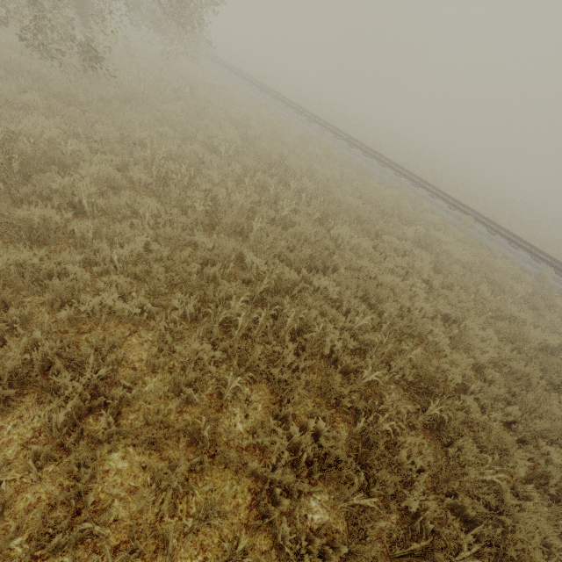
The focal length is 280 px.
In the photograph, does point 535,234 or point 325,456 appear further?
point 535,234

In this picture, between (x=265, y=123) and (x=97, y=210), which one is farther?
(x=265, y=123)

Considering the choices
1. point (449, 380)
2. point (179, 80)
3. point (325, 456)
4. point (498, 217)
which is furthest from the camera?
point (498, 217)

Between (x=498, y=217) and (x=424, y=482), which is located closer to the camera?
(x=424, y=482)

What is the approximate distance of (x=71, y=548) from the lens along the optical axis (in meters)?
2.17

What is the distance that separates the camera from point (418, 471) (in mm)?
3926

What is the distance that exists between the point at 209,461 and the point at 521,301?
11.2 meters

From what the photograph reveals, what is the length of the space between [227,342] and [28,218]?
3289 mm

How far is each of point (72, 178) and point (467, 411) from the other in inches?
309

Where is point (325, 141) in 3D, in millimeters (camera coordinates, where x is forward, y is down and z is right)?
(14336, -7101, 2262)

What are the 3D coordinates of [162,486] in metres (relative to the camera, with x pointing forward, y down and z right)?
(2.55, 1.87, -1.07)

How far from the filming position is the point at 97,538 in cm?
222

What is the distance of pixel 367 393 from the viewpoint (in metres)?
4.59

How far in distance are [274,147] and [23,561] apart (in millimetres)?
12213

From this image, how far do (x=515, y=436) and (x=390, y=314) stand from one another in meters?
2.91

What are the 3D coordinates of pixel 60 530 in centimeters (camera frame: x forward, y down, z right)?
(234, 208, -184)

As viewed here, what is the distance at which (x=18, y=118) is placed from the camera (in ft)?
19.3

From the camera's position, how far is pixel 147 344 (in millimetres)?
3803

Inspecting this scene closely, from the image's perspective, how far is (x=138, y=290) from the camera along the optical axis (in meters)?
4.38

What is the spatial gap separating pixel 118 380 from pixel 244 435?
5.41 feet

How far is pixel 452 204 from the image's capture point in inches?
567

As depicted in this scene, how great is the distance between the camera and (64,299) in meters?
3.75

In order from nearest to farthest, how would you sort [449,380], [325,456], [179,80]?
[325,456] → [449,380] → [179,80]
